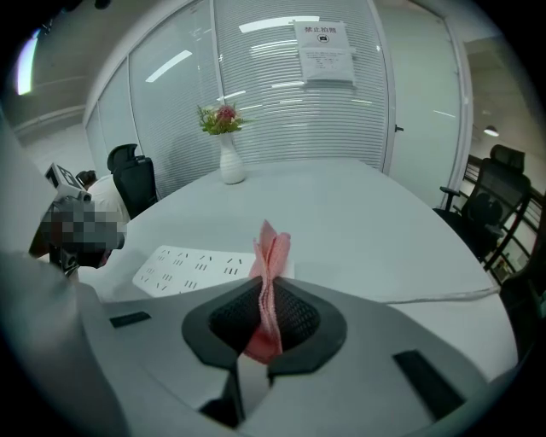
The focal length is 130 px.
[request] Okay, point <295, 137> versus point <363, 207>: which one's closer to the camera? Format: JSON
[reply] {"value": "point <363, 207>"}
[request] How far do you reckon point <363, 207> is from point <295, 137>? Answer in inches. A rough figure will do. Format: JSON
[reply] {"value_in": 29}
[request] How far is point <364, 219> from where the picture was taken? Answer in inches. A rough figure will do. Format: JSON
[reply] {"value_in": 9}
[request] Compare the depth of point <269, 253> and point <380, 177>. Which is farther? Format: JSON
[reply] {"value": "point <380, 177>"}
[request] Report the depth value at point <188, 264>. Answer in inches. A rough figure will do. Format: JSON
[reply] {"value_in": 6}
[request] Say how far point <269, 253> is from point <364, 219>. Answer in inches. A rough figure will do. Format: JSON
[reply] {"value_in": 9}
[request] distance camera point <352, 269>
Answer in inches. A rough figure will do. Format: JSON
[reply] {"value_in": 6}
